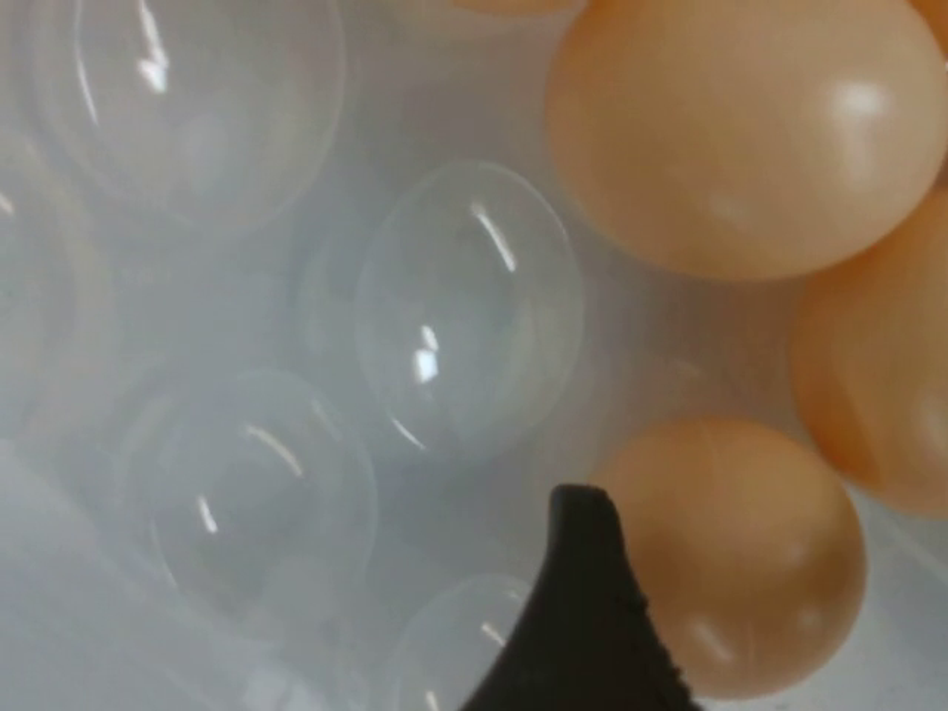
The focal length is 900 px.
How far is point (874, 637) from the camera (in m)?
0.193
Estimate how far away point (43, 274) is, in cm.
14.8
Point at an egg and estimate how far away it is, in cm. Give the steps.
Position in the image: (742, 529)
Endpoints: (691, 421), (802, 677)
Apparent span = sqrt((802 - 691)**2 + (677 - 421)**2) = 279 px
True span ~ 3.9 cm
Distance from the camera = focal length * true span / apparent span = 900 * 3.9 / 279 = 12.6 cm
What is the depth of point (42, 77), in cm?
13.8
